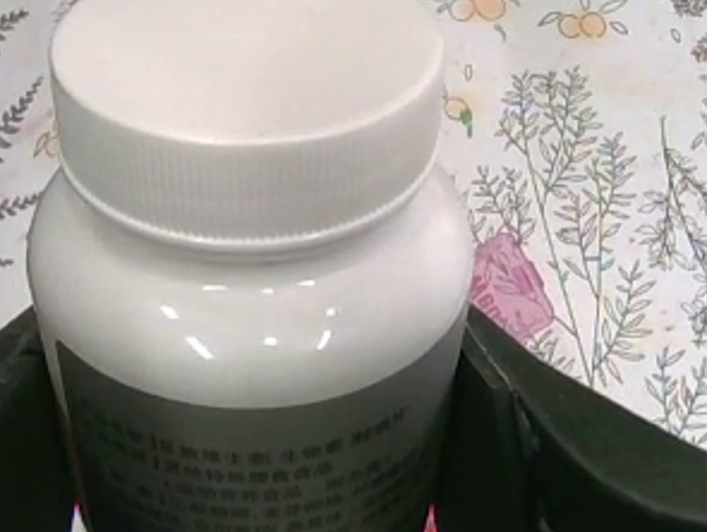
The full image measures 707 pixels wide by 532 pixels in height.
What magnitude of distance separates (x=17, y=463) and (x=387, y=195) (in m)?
0.050

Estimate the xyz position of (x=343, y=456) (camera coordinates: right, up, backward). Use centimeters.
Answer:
(-0.1, -2.0, -10.1)

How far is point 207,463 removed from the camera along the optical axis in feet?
0.324

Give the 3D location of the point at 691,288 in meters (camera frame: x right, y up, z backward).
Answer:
(0.106, -0.007, -0.309)

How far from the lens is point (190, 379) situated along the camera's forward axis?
0.092 metres

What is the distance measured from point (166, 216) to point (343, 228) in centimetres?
1.6

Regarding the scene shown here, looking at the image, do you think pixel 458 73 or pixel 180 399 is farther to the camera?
pixel 458 73

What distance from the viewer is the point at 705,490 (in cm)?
7.7

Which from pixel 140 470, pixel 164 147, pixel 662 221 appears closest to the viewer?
pixel 164 147

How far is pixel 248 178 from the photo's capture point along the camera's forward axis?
0.266 feet

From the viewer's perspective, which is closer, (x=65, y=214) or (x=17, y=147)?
(x=65, y=214)

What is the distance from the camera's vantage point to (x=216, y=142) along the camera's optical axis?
0.079 metres

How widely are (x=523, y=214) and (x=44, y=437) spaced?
0.739 feet

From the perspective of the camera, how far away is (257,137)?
3.12 inches

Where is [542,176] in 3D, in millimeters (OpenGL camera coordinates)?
(62, 30, -319)

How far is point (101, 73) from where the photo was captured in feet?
0.277

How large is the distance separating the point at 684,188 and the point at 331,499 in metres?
0.246

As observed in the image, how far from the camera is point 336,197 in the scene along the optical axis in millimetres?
85

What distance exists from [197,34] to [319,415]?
0.040 m

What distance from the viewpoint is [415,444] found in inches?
4.30

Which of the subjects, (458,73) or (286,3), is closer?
(286,3)

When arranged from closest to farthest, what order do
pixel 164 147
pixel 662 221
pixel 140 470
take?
pixel 164 147 < pixel 140 470 < pixel 662 221

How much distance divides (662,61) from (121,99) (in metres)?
0.285
